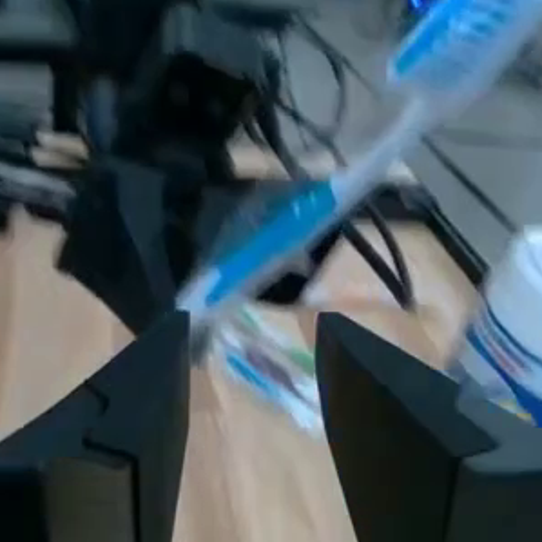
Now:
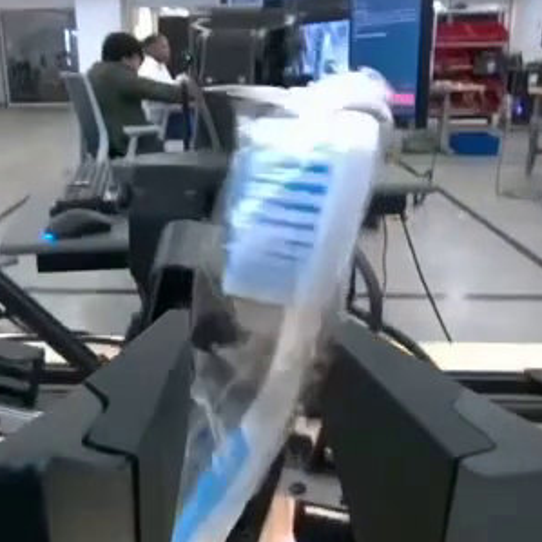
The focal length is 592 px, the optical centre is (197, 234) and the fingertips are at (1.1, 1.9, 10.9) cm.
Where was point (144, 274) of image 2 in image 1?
[122, 61]
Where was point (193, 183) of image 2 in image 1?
out of view
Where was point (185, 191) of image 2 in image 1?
out of view
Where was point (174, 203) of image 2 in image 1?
out of view
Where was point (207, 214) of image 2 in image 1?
[195, 2]
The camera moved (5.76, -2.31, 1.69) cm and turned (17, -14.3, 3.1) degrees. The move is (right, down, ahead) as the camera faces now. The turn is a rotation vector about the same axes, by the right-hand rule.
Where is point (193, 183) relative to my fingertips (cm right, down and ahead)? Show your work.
In image 1: out of view, so can't triangulate
Depth by eye ≈ 28.0 cm
Right of the camera = (x - centre x) × depth / focal length = (193 - 197) × 28.0 / 592 = -0.2 cm
Down from the camera = (y - centre y) × depth / focal length = (183 - 234) × 28.0 / 592 = -2.4 cm
From the fingertips = (right, down, depth) - fingertips = (-0.2, -2.4, 28.0) - (1.1, 1.9, 10.9) = (-1.3, -4.3, 17.1) cm
Between the fingers? no
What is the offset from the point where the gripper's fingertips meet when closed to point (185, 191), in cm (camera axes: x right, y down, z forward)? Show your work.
In image 1: out of view, so can't triangulate
Depth by eye ≈ 28.1 cm
Right of the camera = (x - centre x) × depth / focal length = (185 - 197) × 28.1 / 592 = -0.6 cm
Down from the camera = (y - centre y) × depth / focal length = (191 - 234) × 28.1 / 592 = -2.0 cm
From the fingertips = (right, down, depth) - fingertips = (-0.6, -2.0, 28.1) - (1.1, 1.9, 10.9) = (-1.7, -3.9, 17.2) cm
Between the fingers? no
